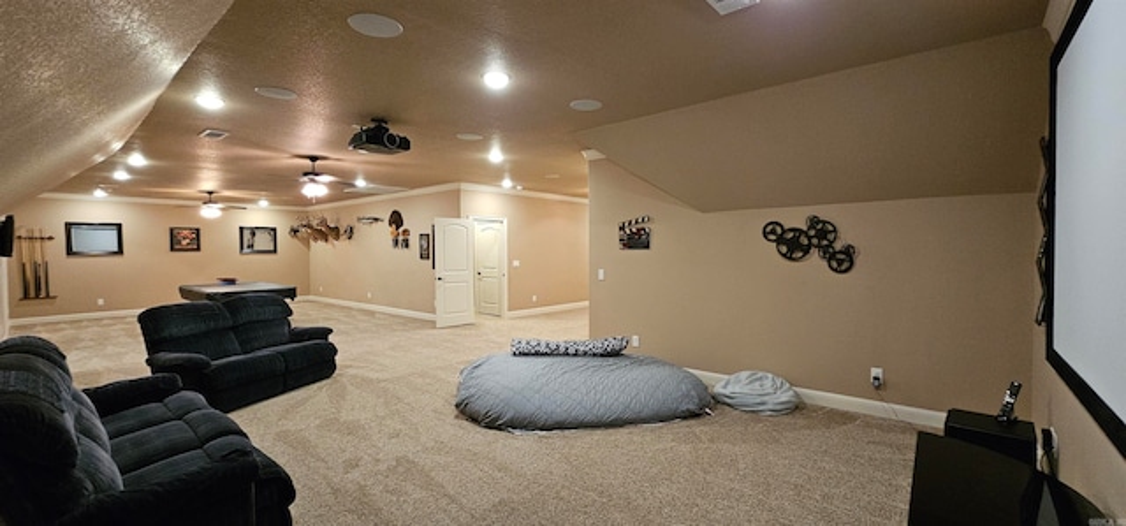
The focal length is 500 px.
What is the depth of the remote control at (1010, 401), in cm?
228.5
